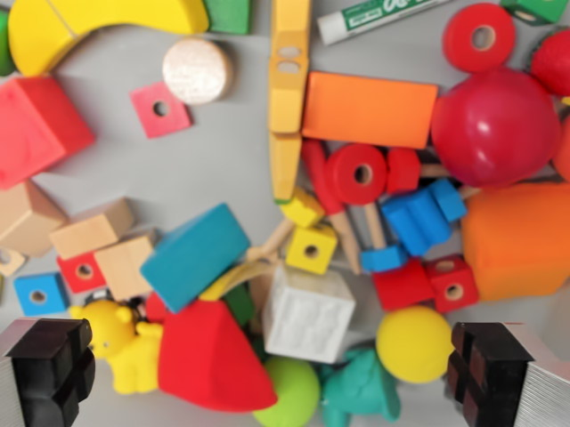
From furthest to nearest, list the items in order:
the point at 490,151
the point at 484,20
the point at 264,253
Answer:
the point at 264,253
the point at 484,20
the point at 490,151

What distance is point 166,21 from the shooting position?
0.272m

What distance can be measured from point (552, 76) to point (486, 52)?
0.046m

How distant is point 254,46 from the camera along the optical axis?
32.8cm

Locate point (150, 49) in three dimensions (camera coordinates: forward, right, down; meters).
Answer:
(0.328, -0.102, -0.120)

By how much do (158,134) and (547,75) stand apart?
0.916 ft

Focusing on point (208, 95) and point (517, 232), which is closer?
point (208, 95)

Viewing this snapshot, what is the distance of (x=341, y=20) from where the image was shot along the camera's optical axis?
305mm

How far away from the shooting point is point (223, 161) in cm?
35.6

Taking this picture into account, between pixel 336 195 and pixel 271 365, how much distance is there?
15.1 cm

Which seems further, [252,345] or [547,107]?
[252,345]

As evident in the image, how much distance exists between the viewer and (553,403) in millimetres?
85

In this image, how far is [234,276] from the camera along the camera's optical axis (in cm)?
35.0

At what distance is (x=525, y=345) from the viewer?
0.313ft

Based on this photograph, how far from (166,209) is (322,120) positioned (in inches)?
5.73

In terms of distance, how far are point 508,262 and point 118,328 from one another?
30.2cm

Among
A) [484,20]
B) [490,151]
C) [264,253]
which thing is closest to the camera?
[490,151]

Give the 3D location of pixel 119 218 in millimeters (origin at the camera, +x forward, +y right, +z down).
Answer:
(343, -130, 3)

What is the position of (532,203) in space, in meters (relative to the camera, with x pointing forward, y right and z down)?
(0.340, 0.180, -0.009)

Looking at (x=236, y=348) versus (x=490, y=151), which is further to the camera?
(x=236, y=348)

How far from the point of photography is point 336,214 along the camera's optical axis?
1.160 ft

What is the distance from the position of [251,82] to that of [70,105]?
135 mm

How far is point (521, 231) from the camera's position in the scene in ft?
1.082
